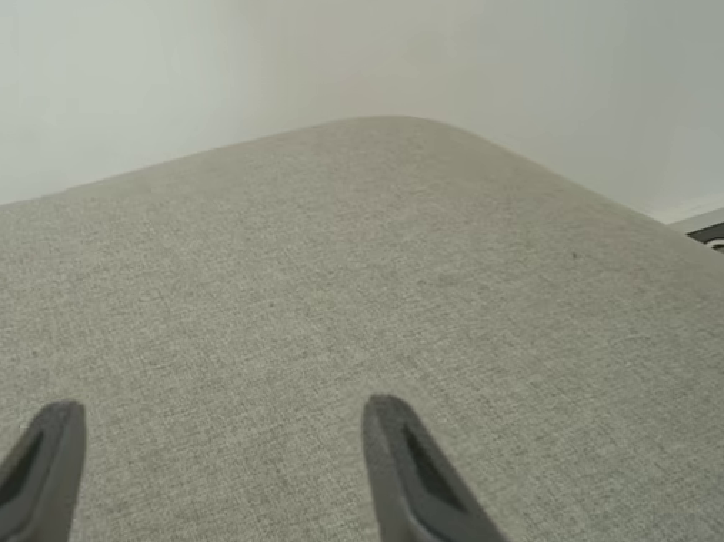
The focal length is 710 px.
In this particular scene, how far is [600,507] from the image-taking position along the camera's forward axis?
193mm

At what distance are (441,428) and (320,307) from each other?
0.259 ft

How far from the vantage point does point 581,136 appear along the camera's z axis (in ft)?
2.411

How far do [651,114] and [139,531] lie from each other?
2.285 feet

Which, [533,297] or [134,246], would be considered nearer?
[533,297]

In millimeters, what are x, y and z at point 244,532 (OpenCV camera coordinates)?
(-31, 71, 181)

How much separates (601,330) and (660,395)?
3.7 centimetres

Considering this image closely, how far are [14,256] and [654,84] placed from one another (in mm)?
620

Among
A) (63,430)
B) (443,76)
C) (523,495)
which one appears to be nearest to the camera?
(63,430)

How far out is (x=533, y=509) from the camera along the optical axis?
19.1 centimetres

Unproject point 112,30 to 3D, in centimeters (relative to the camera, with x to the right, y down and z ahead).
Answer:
(-18.6, -17.9, 53.8)

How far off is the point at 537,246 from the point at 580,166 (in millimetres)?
461

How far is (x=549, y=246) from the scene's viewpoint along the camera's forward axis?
0.319m

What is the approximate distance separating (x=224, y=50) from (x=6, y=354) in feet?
1.273

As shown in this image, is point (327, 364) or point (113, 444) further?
point (327, 364)

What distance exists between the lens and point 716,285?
0.293m

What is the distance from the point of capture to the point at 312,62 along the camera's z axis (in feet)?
2.007

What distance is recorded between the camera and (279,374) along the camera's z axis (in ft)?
0.783

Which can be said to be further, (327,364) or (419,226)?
(419,226)

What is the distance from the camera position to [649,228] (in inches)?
13.30

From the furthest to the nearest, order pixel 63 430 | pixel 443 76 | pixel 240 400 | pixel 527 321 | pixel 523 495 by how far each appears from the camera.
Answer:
pixel 443 76, pixel 527 321, pixel 240 400, pixel 523 495, pixel 63 430

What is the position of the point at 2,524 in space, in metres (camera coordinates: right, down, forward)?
(-0.043, 0.030, 0.075)

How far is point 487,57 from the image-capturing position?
0.666 meters
